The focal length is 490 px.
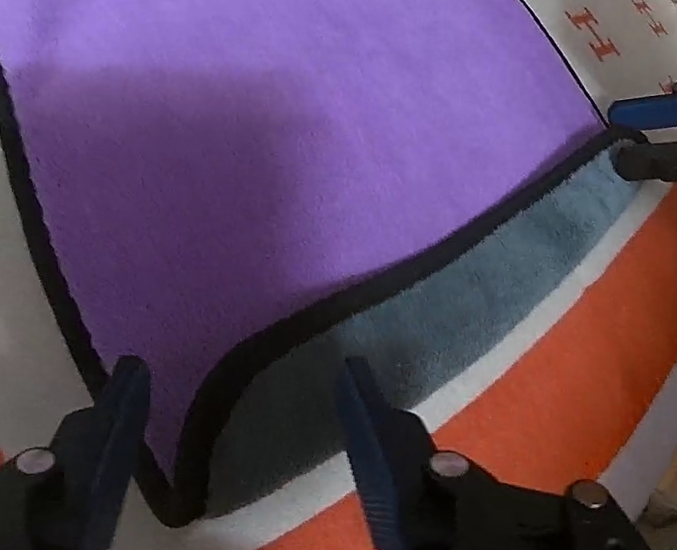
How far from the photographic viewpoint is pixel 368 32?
0.20m

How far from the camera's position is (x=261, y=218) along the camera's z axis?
15.5 cm

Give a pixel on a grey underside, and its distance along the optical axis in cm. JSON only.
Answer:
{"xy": [440, 311], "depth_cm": 16.4}

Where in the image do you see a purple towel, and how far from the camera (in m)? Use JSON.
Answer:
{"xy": [239, 63], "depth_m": 0.165}

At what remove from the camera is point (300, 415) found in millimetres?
128

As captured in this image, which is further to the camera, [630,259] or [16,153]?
[630,259]

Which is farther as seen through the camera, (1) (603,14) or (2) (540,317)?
(1) (603,14)

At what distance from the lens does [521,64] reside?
9.32 inches

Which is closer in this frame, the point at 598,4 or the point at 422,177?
the point at 422,177

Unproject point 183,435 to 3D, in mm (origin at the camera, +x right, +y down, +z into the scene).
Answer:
(-36, 39, 110)

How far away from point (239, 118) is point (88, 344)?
89 mm

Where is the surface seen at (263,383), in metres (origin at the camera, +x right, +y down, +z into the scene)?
(-0.019, 0.028, 0.124)

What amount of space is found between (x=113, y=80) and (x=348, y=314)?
109mm

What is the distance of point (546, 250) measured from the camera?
0.636 feet

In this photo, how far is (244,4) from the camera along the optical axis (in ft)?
0.57

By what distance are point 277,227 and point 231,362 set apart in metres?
0.05

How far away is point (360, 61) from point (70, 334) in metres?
0.15

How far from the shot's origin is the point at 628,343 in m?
0.22

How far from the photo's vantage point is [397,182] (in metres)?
0.18
